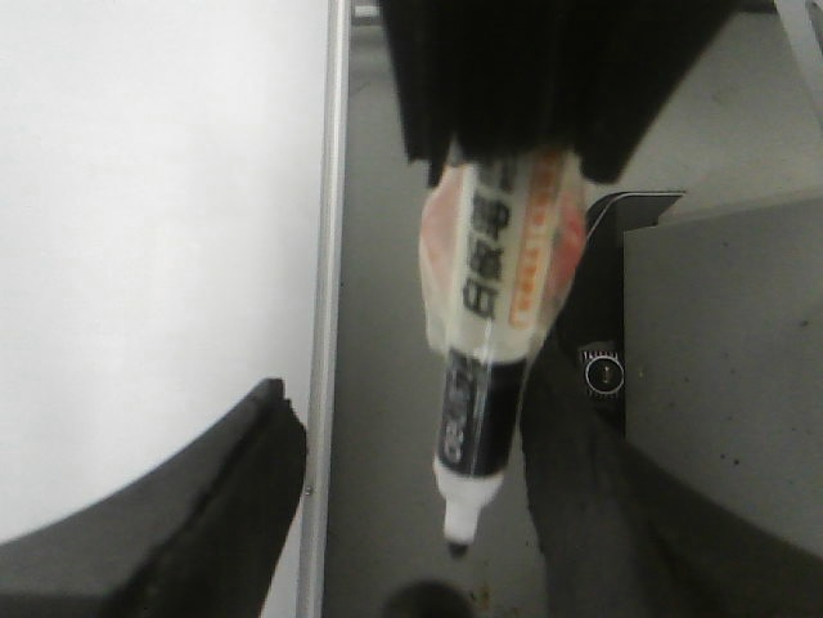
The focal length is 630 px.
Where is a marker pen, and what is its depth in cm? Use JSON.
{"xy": [507, 211], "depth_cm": 9.6}
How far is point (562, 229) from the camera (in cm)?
10.1
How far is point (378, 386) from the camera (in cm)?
106.0
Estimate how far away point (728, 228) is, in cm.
62.1
